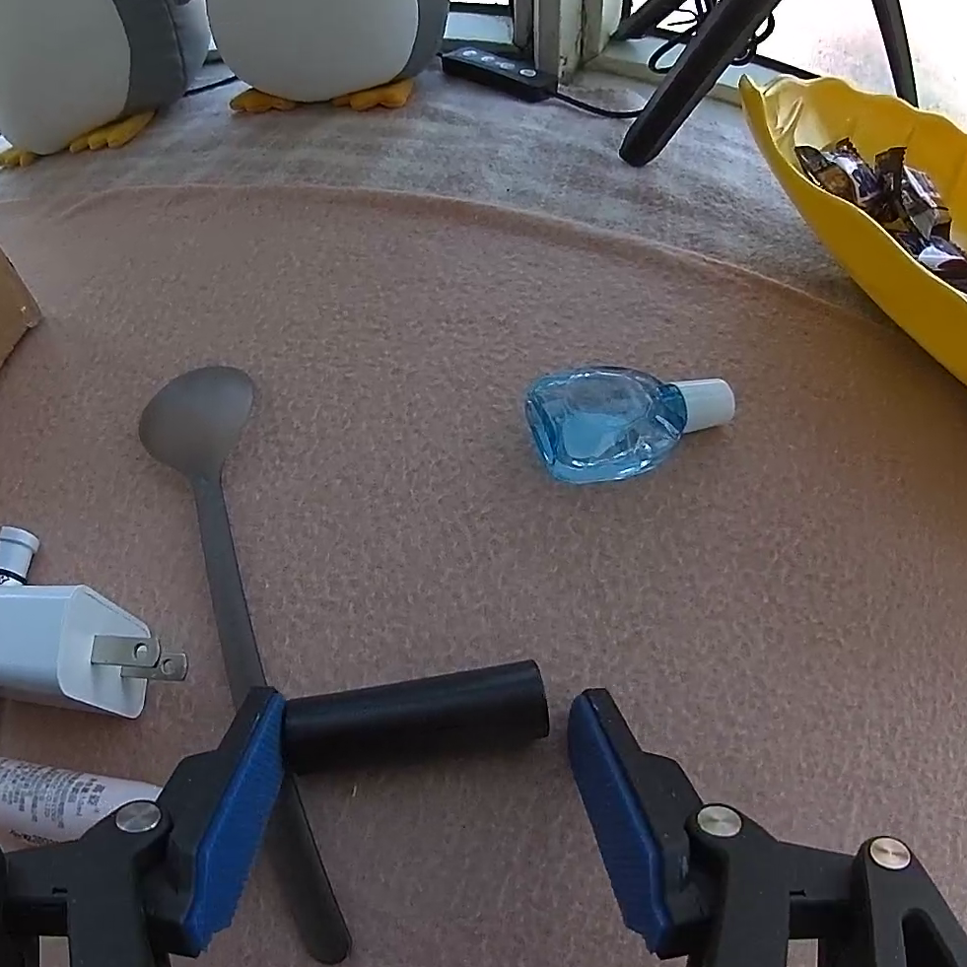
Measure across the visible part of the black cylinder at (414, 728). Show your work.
True size ≈ 1.6 cm
Opposite edges: (406, 681), (419, 758)
Size in the image = sqrt((419 - 406)^2 + (758 - 681)^2) = 78 px
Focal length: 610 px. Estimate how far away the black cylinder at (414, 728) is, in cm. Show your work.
Distance = focal length * true size / size in the image = 610 * 1.6 / 78 = 12.5 cm
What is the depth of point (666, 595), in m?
0.134
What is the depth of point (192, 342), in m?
0.182
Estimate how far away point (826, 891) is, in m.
0.059
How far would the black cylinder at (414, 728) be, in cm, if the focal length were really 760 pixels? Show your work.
Distance = focal length * true size / size in the image = 760 * 1.6 / 78 = 15.6 cm
